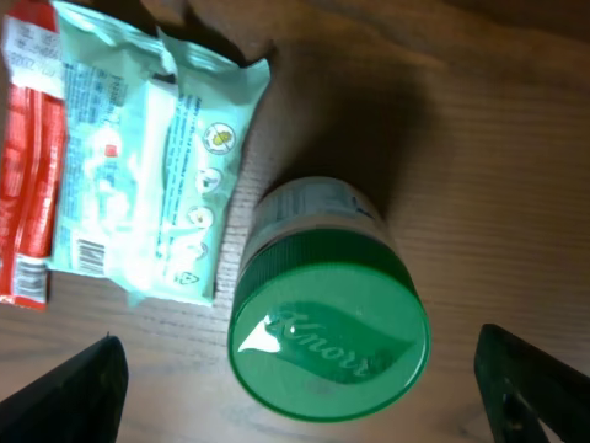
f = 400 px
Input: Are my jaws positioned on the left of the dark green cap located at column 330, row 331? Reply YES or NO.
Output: YES.
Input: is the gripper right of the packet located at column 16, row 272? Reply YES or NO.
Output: YES.
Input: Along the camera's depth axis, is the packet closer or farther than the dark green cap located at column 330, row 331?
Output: Farther.
